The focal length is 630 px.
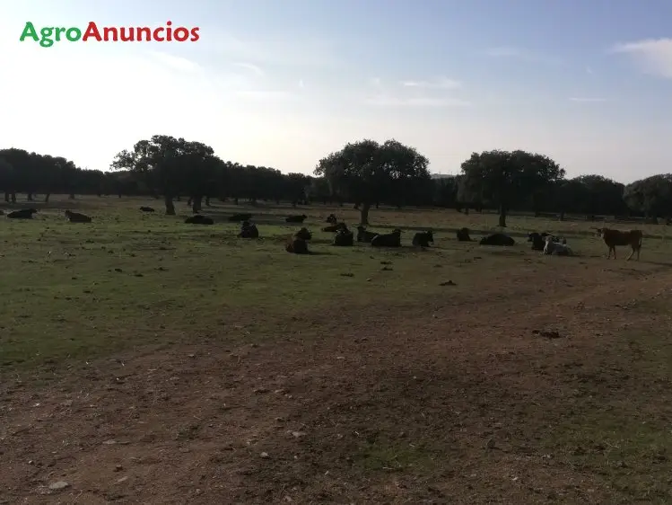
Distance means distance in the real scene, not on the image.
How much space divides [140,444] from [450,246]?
27998 millimetres

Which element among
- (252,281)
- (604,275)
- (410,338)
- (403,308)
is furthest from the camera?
(604,275)

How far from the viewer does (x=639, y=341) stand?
12097 mm

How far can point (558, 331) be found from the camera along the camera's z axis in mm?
13012

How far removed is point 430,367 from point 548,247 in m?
22.2

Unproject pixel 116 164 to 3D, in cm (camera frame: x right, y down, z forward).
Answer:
(-2307, -918, 6571)

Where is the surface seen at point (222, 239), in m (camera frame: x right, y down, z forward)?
(-6.14, -0.71, 34.00)

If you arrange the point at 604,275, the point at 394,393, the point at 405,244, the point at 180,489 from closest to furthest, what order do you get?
the point at 180,489, the point at 394,393, the point at 604,275, the point at 405,244

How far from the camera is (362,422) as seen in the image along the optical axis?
7621 mm

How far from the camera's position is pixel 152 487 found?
5.89 metres

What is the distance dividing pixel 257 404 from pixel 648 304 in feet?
40.7

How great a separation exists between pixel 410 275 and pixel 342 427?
47.0 ft

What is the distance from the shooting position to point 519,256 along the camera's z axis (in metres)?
29.0

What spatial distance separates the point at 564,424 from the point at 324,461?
3.14m

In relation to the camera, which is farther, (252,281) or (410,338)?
(252,281)

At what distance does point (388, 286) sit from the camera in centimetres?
1883

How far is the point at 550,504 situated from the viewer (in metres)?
5.70

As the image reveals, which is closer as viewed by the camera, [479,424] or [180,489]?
[180,489]

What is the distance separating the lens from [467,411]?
8.10 metres

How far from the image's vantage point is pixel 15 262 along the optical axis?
69.8 ft

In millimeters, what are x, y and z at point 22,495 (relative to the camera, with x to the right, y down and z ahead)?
(-2859, 2216, 5717)

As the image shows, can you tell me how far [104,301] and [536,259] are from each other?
63.9 feet
